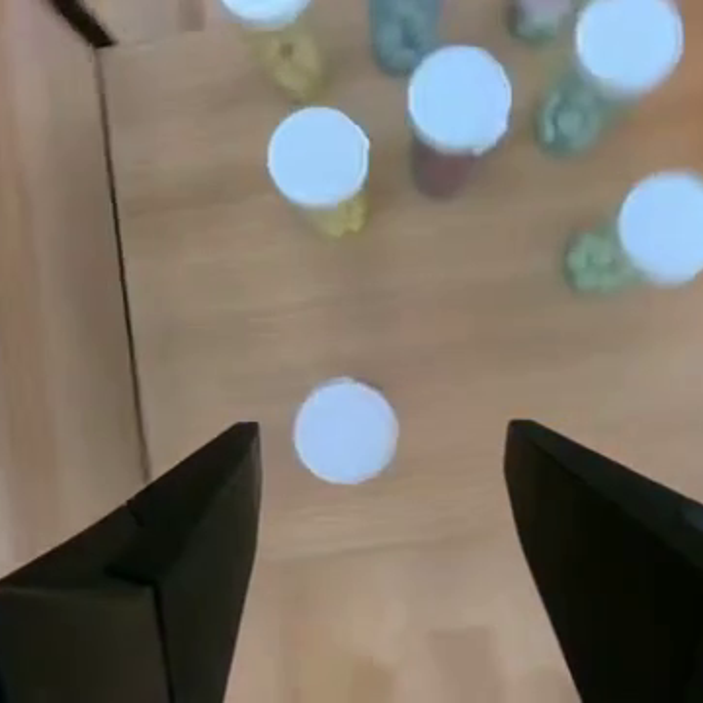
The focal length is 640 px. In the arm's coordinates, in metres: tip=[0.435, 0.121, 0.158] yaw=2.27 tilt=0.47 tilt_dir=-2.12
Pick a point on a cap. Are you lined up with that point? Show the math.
Cap: pixel (348, 420)
Going straight down, the gripper lands at: (419, 427)
Error right in the image ≈ -0.016 m
Error up in the image ≈ 0.004 m
Image right, in the arm's axes = (cos(yaw), sin(yaw)) = (cos(2.27), sin(2.27)) = (-0.644, 0.765)
Image up, in the arm's axes = (-sin(yaw), cos(yaw)) = (-0.765, -0.644)
Move = error right * image right + error up * image up = -0.016 * (-0.644, 0.765) + 0.004 * (-0.765, -0.644) = (0.007, -0.015) m
Target = tip + move = (0.435, 0.121) + (0.007, -0.015) = (0.442, 0.106) m
Distance to move = sqrt(0.007^2 + (-0.015)^2) = 0.017 m
Lined up (within 0.02 m)? 0.017 < 0.02, so yes
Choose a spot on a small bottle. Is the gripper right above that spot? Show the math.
Small bottle: pixel (461, 84)
Going straight down, the gripper lands at: (419, 427)
Error right in the image ≈ 0.013 m
Error up in the image ≈ 0.091 m
Image right, in the arm's axes = (cos(yaw), sin(yaw)) = (cos(2.27), sin(2.27)) = (-0.644, 0.765)
Image up, in the arm's axes = (-sin(yaw), cos(yaw)) = (-0.765, -0.644)
Move = error right * image right + error up * image up = 0.013 * (-0.644, 0.765) + 0.091 * (-0.765, -0.644) = (-0.078, -0.049) m
Target = tip + move = (0.435, 0.121) + (-0.078, -0.049) = (0.357, 0.072) m
Distance to move = sqrt((-0.078)^2 + (-0.049)^2) = 0.092 m
Lined up (within 0.02 m)? 0.092 >= 0.02, so no
